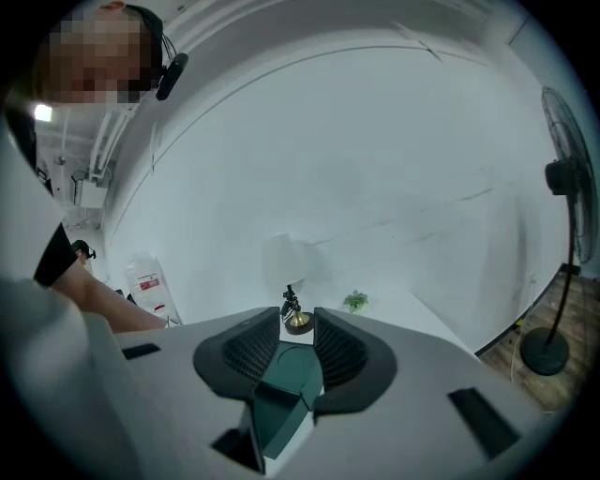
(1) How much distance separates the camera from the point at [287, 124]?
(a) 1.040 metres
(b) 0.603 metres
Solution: b
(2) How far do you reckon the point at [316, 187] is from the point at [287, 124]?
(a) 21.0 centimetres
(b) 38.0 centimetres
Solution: b
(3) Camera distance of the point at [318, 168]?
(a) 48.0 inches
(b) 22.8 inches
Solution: b
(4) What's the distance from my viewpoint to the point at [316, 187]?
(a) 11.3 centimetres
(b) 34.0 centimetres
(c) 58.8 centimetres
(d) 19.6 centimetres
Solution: c
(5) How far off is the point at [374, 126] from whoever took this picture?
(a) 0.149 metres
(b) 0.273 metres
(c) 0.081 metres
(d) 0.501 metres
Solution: d
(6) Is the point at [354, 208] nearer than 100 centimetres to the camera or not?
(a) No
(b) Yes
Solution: b
